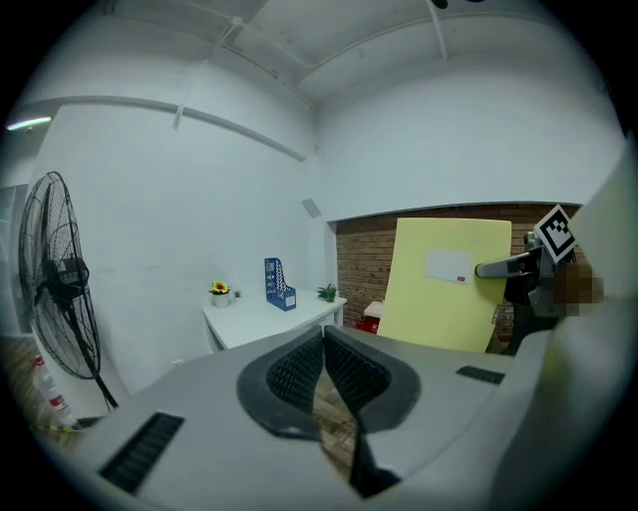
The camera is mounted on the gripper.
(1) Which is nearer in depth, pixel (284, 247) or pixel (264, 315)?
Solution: pixel (264, 315)
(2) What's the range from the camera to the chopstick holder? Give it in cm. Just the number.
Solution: no chopstick holder in this image
